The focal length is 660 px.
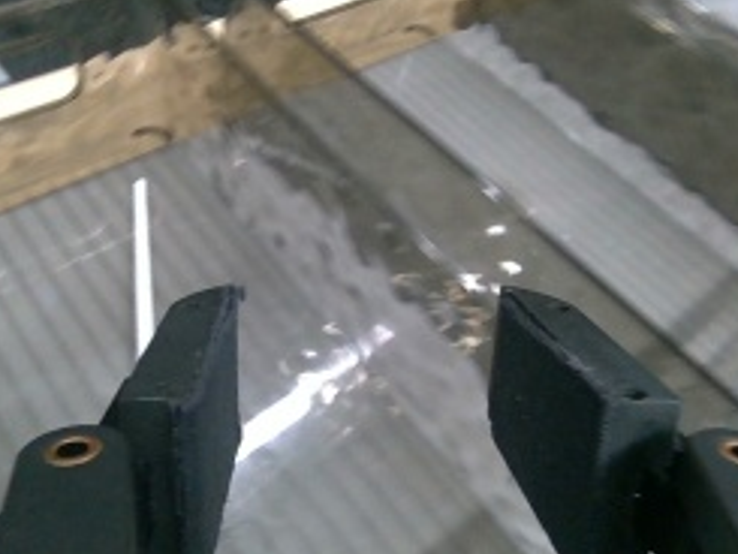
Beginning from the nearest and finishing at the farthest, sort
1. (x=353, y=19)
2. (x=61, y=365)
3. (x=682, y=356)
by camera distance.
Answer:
1. (x=682, y=356)
2. (x=61, y=365)
3. (x=353, y=19)

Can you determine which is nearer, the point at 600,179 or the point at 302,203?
the point at 302,203

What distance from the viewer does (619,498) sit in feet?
0.25

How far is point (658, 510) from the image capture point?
0.244 ft

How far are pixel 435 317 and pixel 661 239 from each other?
17.5 cm

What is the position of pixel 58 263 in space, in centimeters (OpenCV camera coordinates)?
(-12.3, -0.5, 24.9)

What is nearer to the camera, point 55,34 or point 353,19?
point 55,34

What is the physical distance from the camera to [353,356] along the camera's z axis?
25.3 cm

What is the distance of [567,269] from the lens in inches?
8.12

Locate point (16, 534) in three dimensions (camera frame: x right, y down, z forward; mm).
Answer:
(-31, 23, 54)

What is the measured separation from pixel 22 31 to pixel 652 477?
0.808 ft

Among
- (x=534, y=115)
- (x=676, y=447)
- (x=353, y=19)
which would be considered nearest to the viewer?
(x=676, y=447)

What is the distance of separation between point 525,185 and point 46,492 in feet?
1.00

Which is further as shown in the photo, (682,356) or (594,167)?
(594,167)

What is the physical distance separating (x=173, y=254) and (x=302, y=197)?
66mm

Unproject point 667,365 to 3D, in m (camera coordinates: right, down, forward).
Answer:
(0.085, 0.026, 0.194)

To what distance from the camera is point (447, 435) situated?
243 mm

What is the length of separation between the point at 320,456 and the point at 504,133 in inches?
8.23

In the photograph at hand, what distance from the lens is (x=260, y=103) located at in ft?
0.75

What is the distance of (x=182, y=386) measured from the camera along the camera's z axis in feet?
0.24

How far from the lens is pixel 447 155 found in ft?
0.73

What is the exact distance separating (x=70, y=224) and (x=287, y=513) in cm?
14.7

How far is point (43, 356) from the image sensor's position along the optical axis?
22.6 cm
